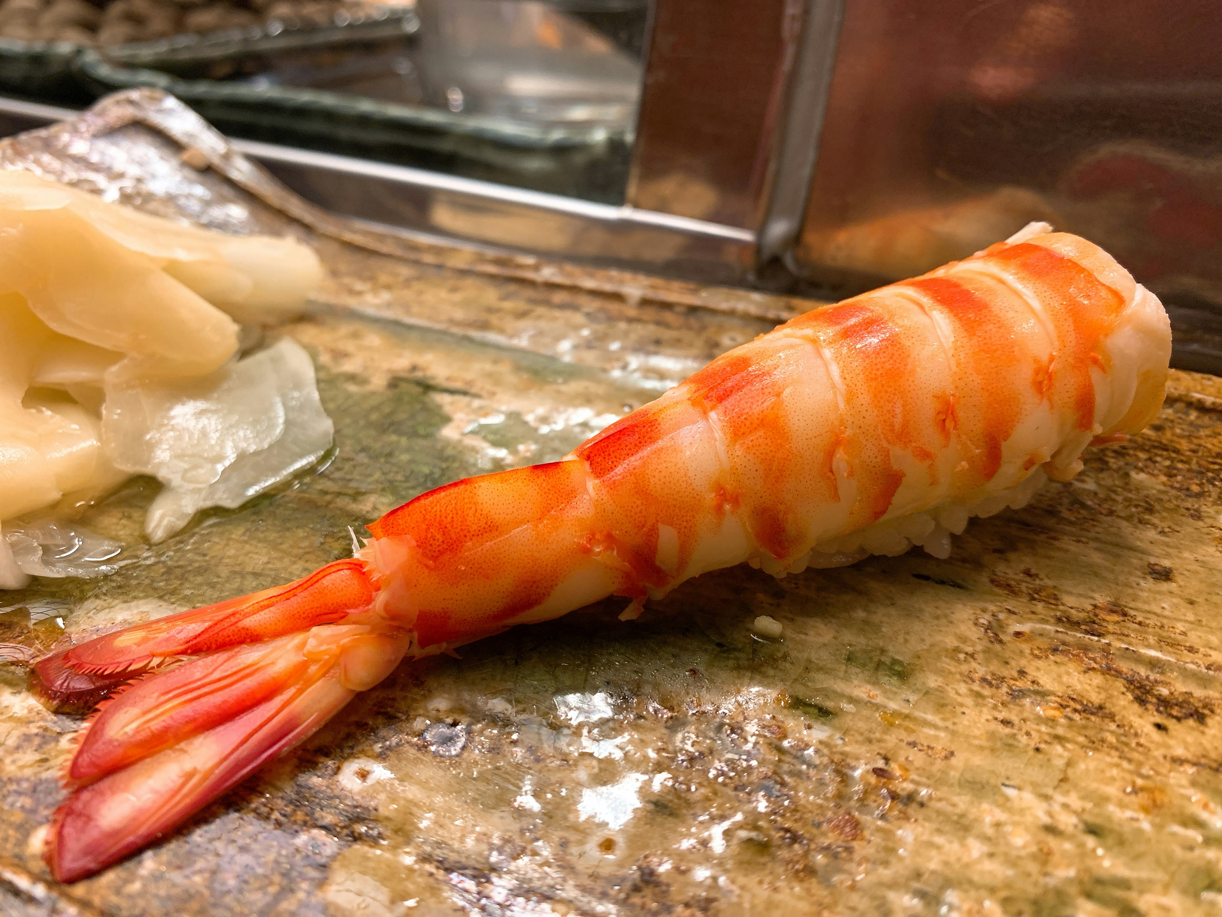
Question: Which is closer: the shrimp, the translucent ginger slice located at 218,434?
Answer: shrimp

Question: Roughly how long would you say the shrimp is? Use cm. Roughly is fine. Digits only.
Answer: 10

